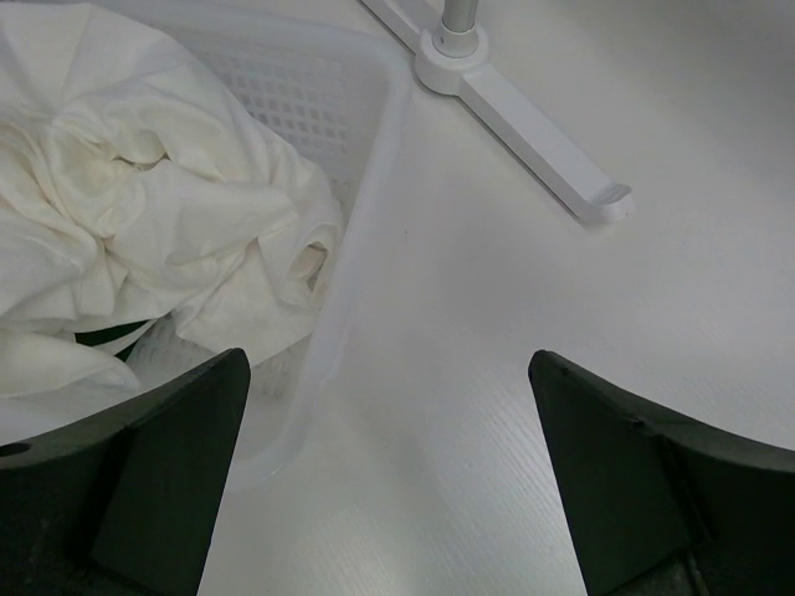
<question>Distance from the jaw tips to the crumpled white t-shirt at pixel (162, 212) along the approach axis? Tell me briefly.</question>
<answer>12.8 cm ahead.</answer>
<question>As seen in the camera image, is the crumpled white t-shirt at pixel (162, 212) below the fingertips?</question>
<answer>No.</answer>
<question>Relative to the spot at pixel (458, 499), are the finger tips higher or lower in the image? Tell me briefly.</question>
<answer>In the image, the finger tips appear higher than the spot at pixel (458, 499).</answer>
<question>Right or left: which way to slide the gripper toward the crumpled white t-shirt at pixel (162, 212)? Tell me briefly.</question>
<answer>Left, judging by the image.</answer>
